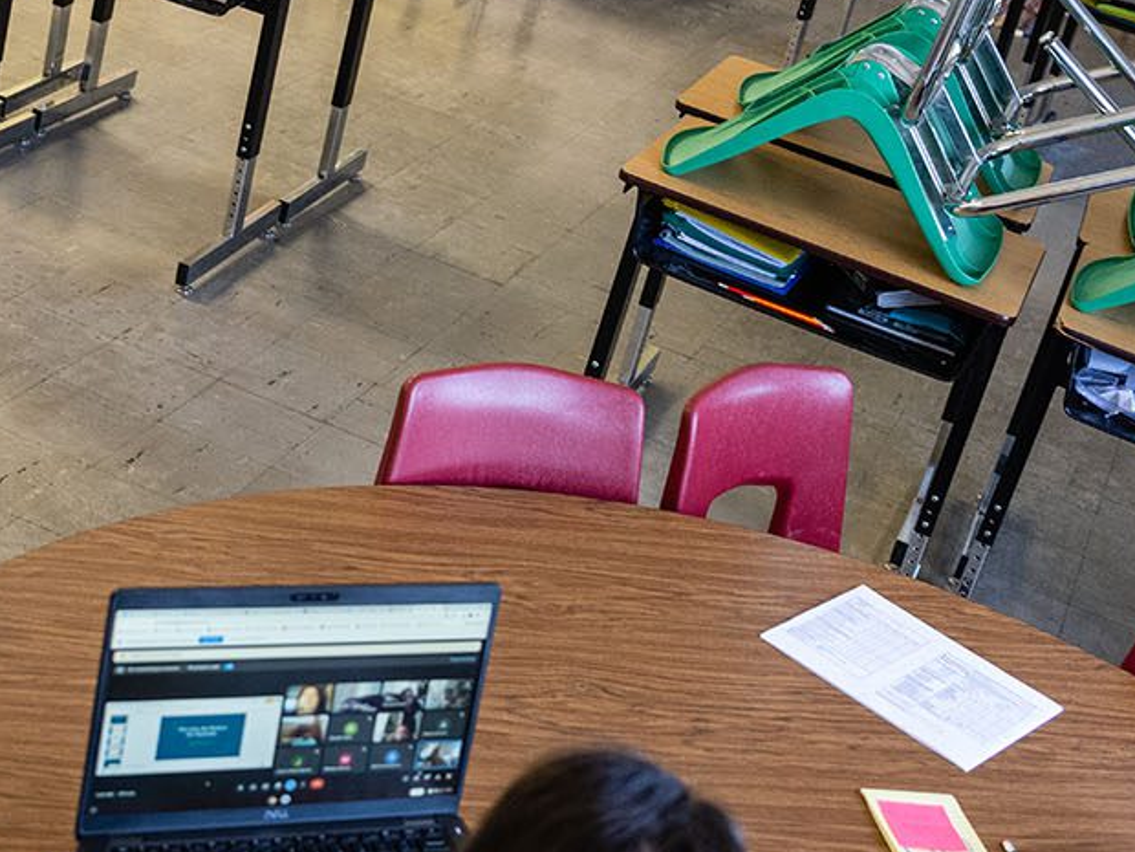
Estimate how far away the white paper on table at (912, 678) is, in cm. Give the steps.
Opposite edges: (764, 634), (1060, 712)
True size ≈ 36.6 cm
Apparent size = √((1060 - 764)² + (712 - 634)²) = 306 px
Focal length ≈ 2130 px
Distance = focal length · true size / apparent size = 2130 · 36.6 / 306 = 254.8 cm
